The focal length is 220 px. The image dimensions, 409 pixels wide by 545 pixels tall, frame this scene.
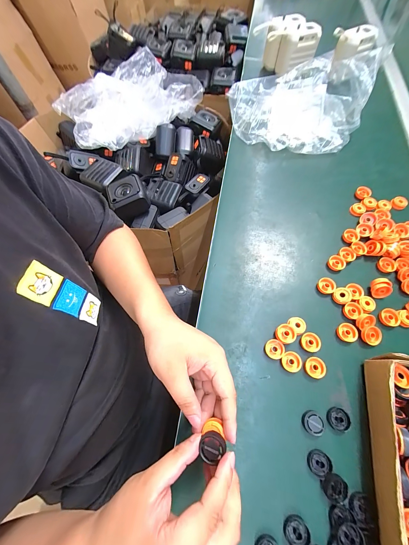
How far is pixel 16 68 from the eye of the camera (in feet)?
4.820

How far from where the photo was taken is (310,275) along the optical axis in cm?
35.2

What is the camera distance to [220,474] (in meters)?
0.179

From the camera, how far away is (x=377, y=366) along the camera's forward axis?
0.863ft

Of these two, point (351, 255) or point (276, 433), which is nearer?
point (276, 433)

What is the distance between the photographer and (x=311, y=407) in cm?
27.5

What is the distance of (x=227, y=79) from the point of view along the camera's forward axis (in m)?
0.713

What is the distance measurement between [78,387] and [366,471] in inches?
14.15

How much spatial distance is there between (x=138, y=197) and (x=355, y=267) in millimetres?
458

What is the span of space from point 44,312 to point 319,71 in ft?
2.131

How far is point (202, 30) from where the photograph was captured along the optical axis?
86.3 cm

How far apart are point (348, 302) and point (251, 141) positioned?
15.28 inches

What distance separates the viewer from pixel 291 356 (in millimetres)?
296

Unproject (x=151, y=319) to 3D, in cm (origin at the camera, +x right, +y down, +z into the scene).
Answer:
(-6.2, 5.4, 25.1)

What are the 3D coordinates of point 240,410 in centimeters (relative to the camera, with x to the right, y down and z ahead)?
(4.6, 17.6, 27.6)

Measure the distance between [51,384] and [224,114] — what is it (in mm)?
831

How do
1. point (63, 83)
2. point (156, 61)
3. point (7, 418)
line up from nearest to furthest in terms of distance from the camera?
point (7, 418), point (156, 61), point (63, 83)

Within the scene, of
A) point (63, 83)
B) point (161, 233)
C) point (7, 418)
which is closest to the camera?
point (7, 418)

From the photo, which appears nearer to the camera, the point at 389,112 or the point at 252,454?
the point at 252,454

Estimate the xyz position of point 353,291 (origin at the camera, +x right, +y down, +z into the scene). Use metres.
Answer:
(0.228, 0.028, 0.331)

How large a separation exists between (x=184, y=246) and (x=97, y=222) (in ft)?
1.027

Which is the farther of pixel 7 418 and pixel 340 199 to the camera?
pixel 340 199

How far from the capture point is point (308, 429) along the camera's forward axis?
0.262 m
